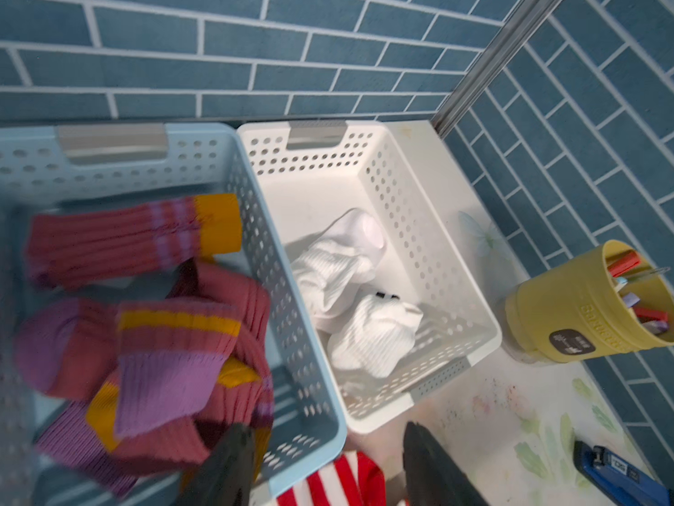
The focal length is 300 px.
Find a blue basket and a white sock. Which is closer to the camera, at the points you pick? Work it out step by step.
Blue basket: at (7, 173), depth ≈ 24.0 cm
White sock: at (376, 338), depth ≈ 28.6 cm
Compare the depths: 24.0 < 28.6
Answer: blue basket
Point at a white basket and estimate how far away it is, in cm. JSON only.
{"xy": [334, 166], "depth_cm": 42.9}
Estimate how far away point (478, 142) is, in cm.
59.7
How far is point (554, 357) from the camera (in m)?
0.385
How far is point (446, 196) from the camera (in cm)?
53.2
